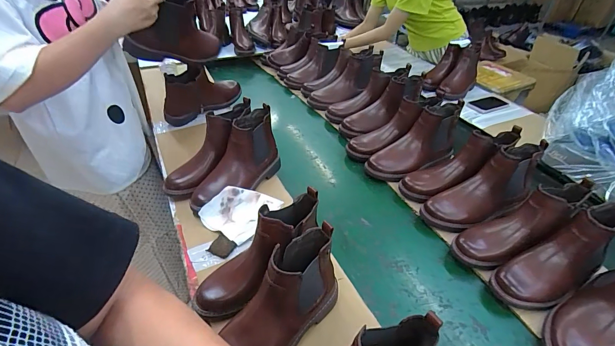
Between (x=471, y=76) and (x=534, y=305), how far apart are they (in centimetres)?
87.9

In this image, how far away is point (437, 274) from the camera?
64.3 centimetres

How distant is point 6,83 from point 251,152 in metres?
0.441

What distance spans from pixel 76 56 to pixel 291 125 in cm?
62.6

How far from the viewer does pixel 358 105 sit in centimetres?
104.8

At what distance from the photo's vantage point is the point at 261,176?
0.762 meters

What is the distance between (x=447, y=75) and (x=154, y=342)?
1247mm

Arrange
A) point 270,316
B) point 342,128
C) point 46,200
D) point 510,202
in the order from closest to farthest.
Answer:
point 46,200 < point 270,316 < point 510,202 < point 342,128

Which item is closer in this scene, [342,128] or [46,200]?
[46,200]

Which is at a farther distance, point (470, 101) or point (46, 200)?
point (470, 101)

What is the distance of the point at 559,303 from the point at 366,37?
1.166 meters

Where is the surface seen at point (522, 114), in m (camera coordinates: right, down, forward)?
(0.743, -0.201, 1.107)

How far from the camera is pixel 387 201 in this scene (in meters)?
0.792

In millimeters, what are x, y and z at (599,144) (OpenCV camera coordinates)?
(728, -71, 798)

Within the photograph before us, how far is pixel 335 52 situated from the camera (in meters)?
1.240

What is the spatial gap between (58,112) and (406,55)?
4.365 ft

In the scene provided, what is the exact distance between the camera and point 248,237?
654 mm

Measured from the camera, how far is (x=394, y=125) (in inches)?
35.27

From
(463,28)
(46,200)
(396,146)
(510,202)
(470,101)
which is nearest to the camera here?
(46,200)

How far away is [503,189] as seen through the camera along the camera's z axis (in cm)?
71.1

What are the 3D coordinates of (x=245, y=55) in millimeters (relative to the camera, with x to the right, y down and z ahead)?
(-274, -521, 1421)

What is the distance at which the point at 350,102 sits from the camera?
1.061 meters

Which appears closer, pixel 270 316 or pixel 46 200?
pixel 46 200
